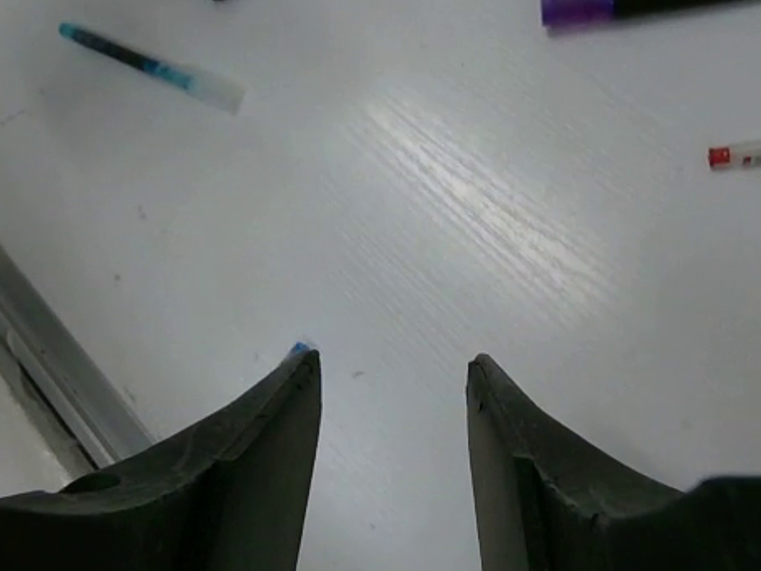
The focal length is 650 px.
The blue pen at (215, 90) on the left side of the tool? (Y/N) Y
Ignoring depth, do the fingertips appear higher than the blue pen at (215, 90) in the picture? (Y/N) N.
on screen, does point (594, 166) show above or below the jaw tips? Point (594, 166) appears above the jaw tips in the picture.
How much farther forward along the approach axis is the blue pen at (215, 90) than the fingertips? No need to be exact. I'd say 0.24 meters.
